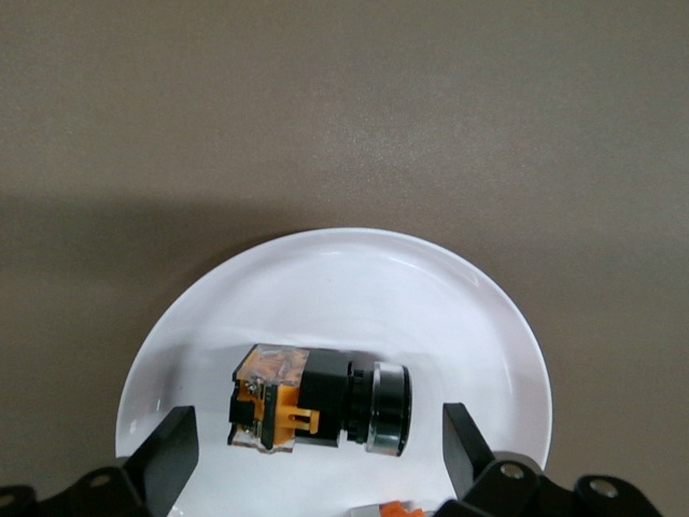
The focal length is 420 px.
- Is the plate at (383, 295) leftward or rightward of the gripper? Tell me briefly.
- That's right.
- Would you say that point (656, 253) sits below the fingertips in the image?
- No.
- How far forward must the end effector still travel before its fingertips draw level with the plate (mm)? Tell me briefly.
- The plate: 22 mm.
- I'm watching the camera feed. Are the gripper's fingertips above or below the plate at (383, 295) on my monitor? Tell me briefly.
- The gripper's fingertips appear below the plate at (383, 295) in the image.
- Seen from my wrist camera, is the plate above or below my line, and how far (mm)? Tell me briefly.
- The plate is 42 mm up.
